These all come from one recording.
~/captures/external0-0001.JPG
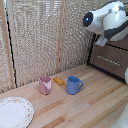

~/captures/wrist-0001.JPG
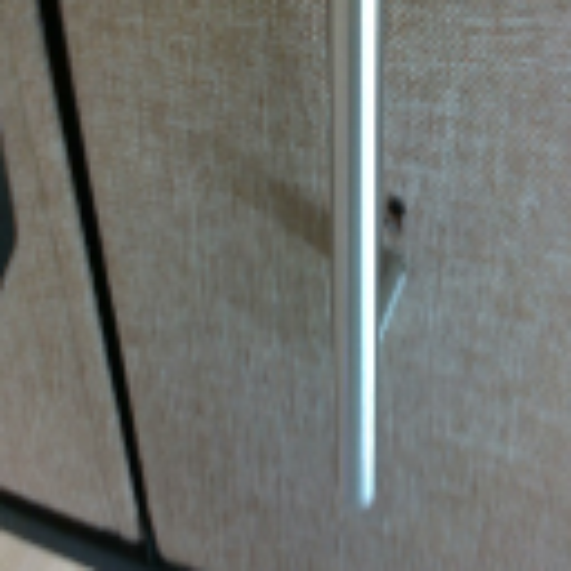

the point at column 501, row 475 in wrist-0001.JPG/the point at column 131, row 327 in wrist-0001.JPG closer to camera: The point at column 501, row 475 in wrist-0001.JPG.
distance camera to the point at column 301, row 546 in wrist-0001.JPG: 21.1 centimetres.
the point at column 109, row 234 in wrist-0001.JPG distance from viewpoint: 18.6 centimetres.
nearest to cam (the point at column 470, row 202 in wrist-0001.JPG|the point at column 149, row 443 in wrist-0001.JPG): The point at column 470, row 202 in wrist-0001.JPG.
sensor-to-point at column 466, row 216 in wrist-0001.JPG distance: 14.0 centimetres.
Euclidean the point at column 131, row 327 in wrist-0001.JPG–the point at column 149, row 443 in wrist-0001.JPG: 4.2 centimetres.
